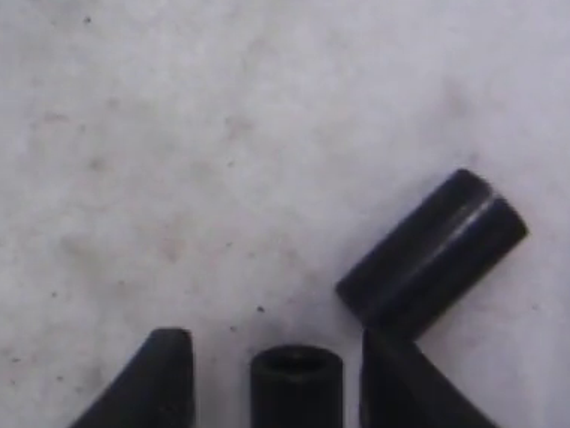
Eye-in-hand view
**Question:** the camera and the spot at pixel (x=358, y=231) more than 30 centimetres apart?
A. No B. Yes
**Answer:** A.

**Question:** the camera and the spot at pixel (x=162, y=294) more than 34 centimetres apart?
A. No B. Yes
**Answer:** A.

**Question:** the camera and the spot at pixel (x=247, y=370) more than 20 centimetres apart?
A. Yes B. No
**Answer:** B.

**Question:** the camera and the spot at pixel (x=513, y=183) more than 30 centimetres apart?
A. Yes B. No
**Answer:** B.

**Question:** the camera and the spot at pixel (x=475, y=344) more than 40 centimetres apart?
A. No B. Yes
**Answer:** A.

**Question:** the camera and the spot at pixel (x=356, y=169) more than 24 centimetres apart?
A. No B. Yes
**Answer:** A.

